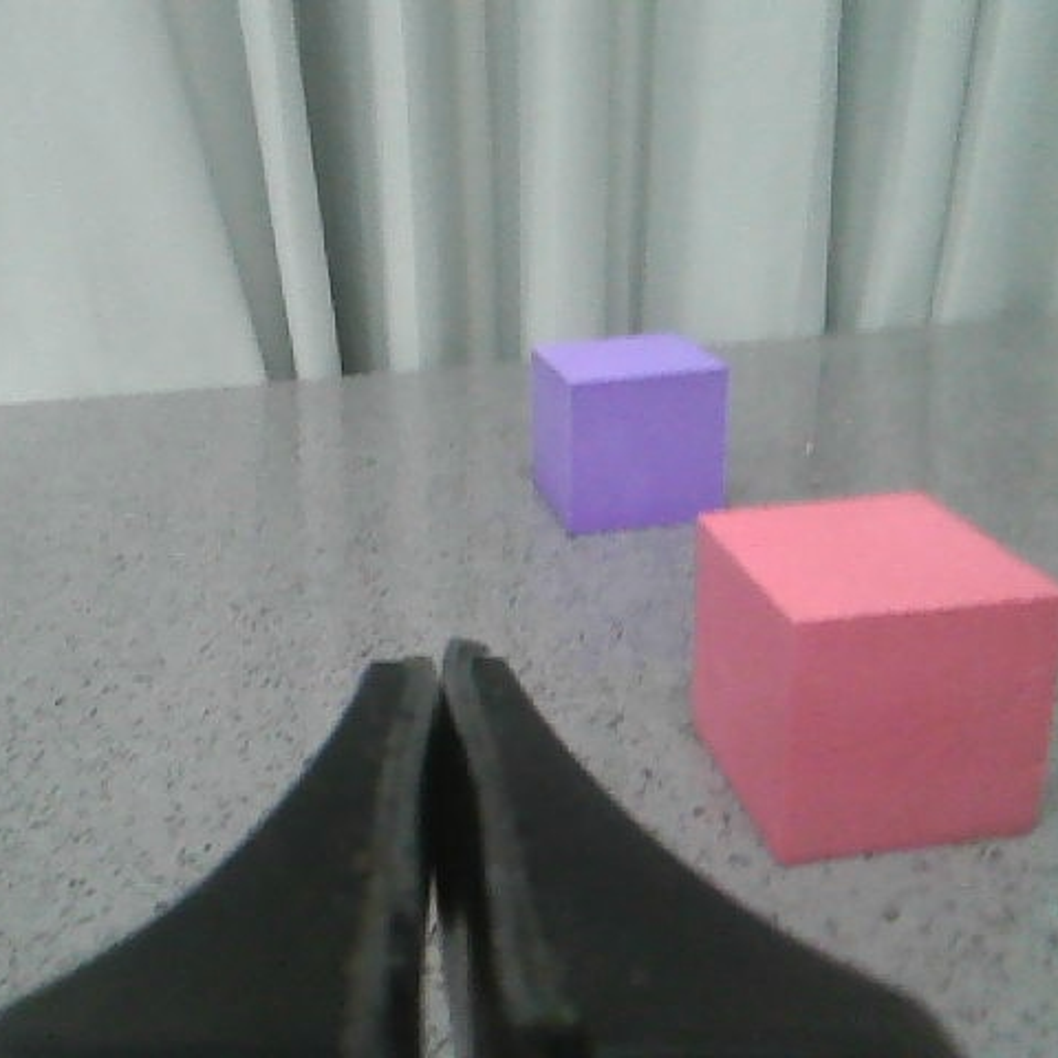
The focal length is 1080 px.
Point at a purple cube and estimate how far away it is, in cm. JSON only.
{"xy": [631, 408], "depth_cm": 39.8}
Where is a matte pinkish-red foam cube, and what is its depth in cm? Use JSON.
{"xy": [880, 649], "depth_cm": 22.4}
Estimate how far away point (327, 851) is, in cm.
7.7
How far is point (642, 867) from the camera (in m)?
0.076
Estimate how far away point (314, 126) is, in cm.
63.1
